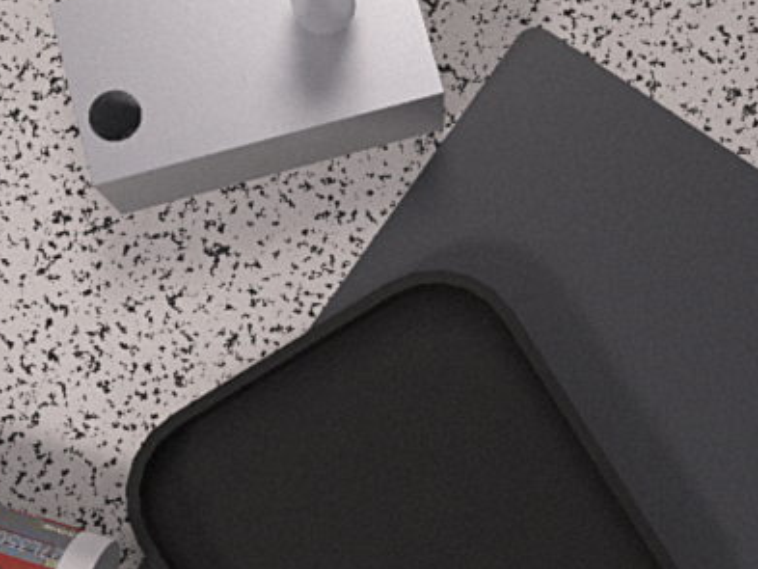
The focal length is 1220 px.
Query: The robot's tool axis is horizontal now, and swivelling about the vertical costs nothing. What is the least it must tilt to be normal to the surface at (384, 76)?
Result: 90°
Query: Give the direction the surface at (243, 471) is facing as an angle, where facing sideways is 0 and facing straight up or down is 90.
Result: 90°
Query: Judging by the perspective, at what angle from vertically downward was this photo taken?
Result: 12°
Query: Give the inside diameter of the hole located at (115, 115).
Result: 2.5 cm
